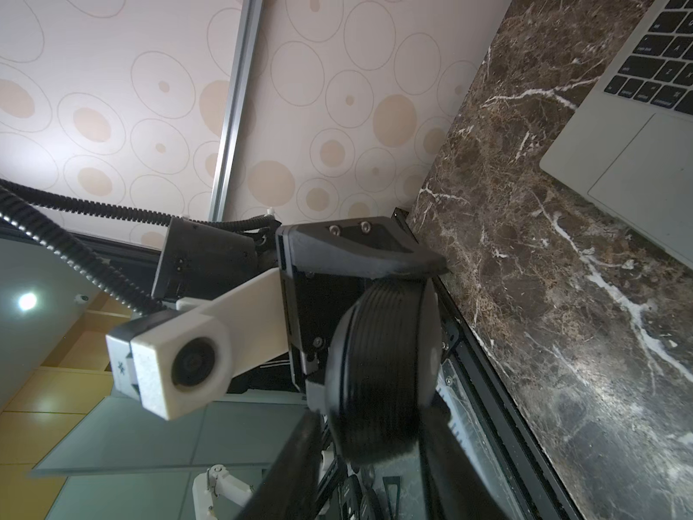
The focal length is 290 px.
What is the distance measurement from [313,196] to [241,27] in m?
0.320

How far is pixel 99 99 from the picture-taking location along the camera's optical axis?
0.570m

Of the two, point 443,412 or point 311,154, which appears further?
point 311,154

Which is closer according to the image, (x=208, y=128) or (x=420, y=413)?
(x=420, y=413)

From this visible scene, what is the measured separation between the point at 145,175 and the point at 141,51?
217 mm

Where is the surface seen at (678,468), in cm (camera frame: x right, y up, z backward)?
(25.2, -14.8, -20.1)

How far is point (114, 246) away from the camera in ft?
2.335

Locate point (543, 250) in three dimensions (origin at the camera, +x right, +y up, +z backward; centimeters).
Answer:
(24.5, 1.1, -34.1)

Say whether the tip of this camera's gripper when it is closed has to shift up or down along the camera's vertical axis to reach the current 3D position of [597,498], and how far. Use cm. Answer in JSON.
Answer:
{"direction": "down", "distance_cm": 15.0}

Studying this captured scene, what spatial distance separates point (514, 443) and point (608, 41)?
17.89 inches

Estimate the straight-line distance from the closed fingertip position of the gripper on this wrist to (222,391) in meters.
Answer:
0.080

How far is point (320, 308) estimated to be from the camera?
17.8 centimetres

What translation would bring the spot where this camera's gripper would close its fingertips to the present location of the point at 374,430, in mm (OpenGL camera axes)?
(2, -4, -3)

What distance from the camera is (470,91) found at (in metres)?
0.558

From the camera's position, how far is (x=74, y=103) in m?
0.570

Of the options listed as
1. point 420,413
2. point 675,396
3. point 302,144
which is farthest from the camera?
point 302,144

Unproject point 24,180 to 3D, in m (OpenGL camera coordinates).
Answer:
(-0.634, 0.147, -0.629)

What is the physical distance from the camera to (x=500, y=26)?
1.675 ft

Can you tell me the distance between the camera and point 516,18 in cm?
47.4

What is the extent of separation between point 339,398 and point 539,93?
0.488 m

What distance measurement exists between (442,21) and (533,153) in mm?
357

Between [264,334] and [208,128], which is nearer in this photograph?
[264,334]

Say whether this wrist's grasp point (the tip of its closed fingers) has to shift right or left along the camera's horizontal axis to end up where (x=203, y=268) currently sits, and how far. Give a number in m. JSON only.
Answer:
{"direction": "left", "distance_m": 0.109}

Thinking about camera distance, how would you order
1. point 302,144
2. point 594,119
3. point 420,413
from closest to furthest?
point 420,413
point 594,119
point 302,144

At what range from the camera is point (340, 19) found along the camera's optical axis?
54.4 cm

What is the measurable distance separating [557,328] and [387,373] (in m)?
0.306

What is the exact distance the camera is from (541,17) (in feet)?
1.382
